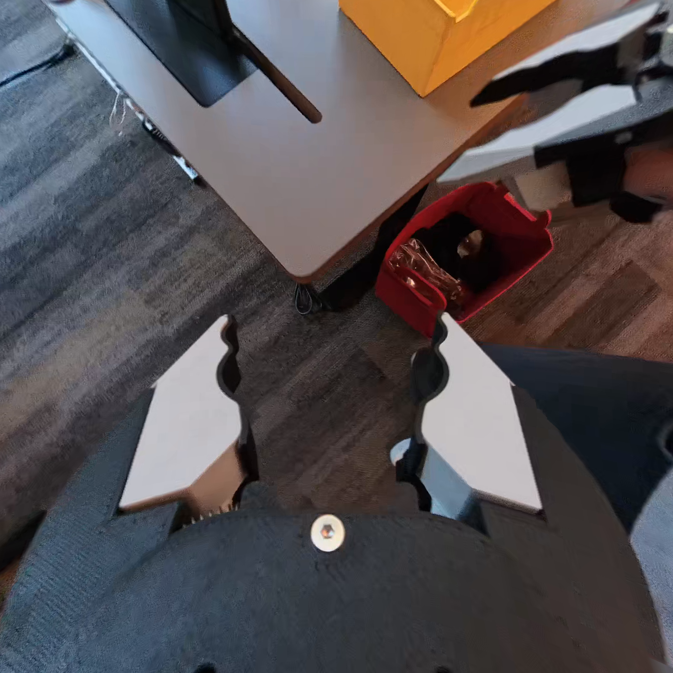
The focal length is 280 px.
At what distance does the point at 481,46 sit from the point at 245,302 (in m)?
0.933

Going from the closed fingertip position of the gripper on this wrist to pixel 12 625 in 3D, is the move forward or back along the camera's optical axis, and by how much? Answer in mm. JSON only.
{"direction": "back", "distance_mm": 109}

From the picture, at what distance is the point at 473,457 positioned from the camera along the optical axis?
67 mm

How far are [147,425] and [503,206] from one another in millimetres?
1061

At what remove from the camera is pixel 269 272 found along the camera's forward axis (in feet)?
3.606

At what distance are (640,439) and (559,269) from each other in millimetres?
1163

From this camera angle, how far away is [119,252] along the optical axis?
1.110m

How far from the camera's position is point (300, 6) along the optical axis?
1.324 feet

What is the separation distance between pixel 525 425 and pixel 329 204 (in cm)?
36.2

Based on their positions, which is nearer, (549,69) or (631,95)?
(631,95)

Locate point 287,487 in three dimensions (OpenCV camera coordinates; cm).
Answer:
(-17.6, 54.2, 101.7)

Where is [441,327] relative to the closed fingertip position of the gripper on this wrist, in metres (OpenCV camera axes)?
(0.044, 0.011, -0.036)

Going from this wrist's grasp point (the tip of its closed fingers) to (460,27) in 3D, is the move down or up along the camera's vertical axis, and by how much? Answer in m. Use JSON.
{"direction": "up", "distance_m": 0.318}

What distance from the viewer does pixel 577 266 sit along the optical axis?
108.8cm

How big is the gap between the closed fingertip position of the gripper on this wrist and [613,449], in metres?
0.218

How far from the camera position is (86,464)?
2.61 inches

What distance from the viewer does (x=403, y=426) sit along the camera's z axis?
103.6cm

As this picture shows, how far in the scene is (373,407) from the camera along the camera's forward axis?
1044 millimetres

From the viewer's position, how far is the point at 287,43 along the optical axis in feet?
1.304

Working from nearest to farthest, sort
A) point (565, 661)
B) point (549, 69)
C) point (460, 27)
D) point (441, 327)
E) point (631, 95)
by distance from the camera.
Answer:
1. point (565, 661)
2. point (441, 327)
3. point (631, 95)
4. point (549, 69)
5. point (460, 27)

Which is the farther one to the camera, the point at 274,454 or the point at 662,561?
the point at 274,454

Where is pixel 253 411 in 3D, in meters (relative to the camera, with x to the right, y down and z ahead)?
(-0.306, 0.277, 1.045)

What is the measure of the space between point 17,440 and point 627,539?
5.288 ft

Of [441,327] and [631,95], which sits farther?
[631,95]

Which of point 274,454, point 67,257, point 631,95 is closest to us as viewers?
point 631,95

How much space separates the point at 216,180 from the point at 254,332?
2.428 feet

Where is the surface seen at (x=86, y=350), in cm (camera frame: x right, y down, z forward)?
(-95.0, 5.4, 107.2)
